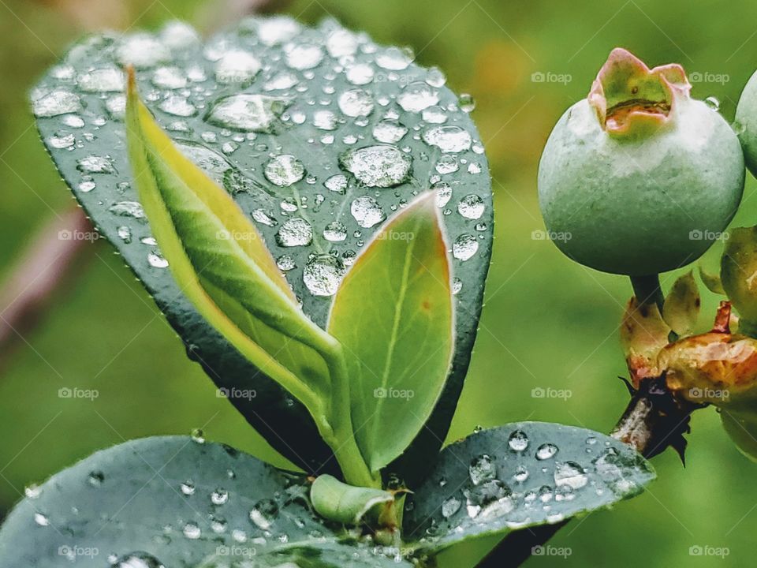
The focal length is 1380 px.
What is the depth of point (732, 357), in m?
0.067
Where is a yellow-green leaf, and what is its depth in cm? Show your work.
Location: (236, 281)
Edges: (129, 76), (372, 483)
Size in the image = √((372 - 129)² + (483 - 76)²) = 474 px
Physical size ≈ 2.1 cm
Depth = focal length × physical size / size in the image = 1380 × 2.1 / 474 = 6.1 cm
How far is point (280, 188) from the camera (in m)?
0.078
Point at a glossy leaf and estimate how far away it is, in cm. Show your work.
Location: (252, 149)
Edges: (76, 45), (479, 310)
Size in the image = √((479 - 76)² + (310 - 45)²) = 482 px
Physical size ≈ 2.8 cm
Depth = focal length × physical size / size in the image = 1380 × 2.8 / 482 = 8.0 cm
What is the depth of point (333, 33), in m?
0.089
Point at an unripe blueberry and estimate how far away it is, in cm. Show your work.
Location: (639, 171)
Edges: (616, 272), (665, 65)
Size in the image = √((665 - 616)² + (272 - 65)²) = 213 px
Physical size ≈ 1.0 cm
Depth = focal length × physical size / size in the image = 1380 × 1.0 / 213 = 6.5 cm
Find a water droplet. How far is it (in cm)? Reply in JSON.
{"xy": [247, 112], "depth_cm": 8.3}
